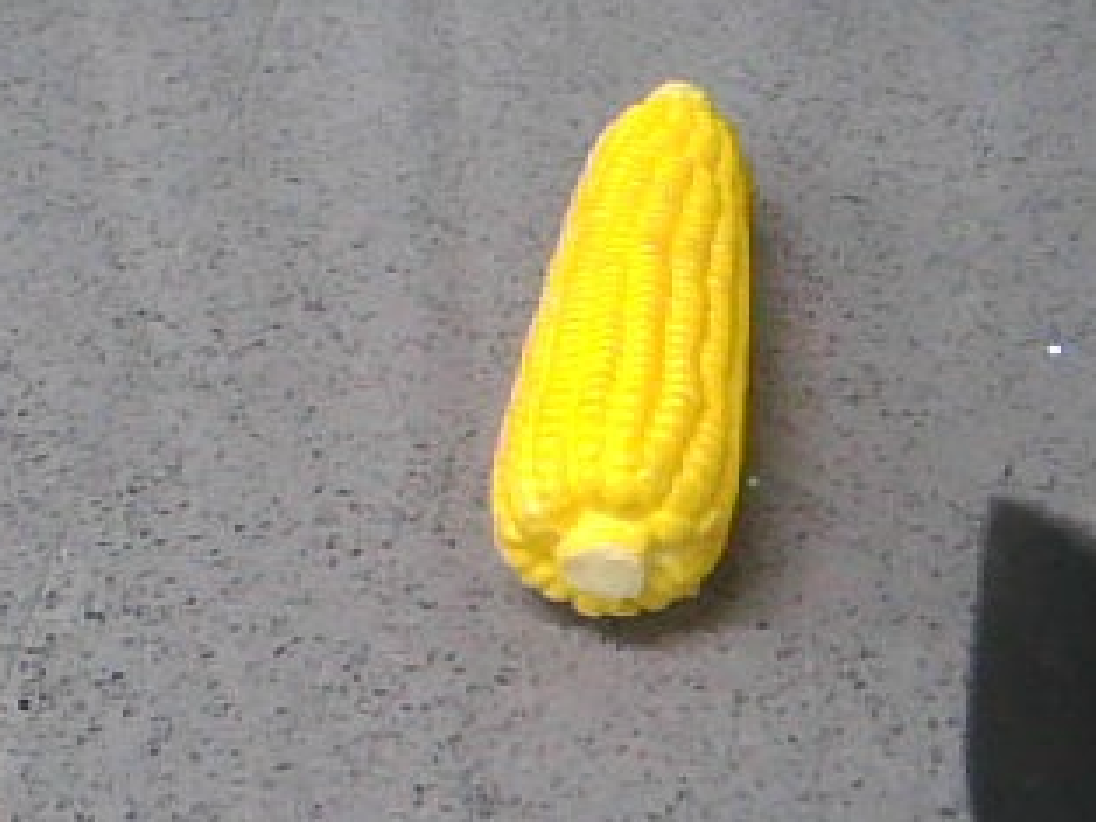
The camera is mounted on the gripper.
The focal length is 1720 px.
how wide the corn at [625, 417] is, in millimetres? The real width of the corn at [625, 417] is roughly 47 mm.
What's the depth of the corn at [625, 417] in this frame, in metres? Measured from the camera, the corn at [625, 417] is 0.342 m away.
